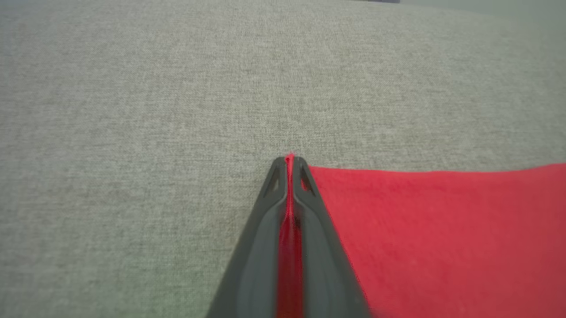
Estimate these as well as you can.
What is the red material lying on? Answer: The red material is lying on a grey, textured surface.
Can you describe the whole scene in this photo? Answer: A bright red piece of material lies on a grey, finely woven-looking surface. Two dark gripper fingers reach up from the bottom of the picture, with their tips close together at the edge of the red material. A little of the red shows between the fingers.
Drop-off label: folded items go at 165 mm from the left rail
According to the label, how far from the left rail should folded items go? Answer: Folded items should go at 165 mm from the left rail.
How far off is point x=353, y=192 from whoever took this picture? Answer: 0.093 meters.
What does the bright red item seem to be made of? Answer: Cloth or fabric
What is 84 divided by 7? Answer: 84 divided by 7 is 12.
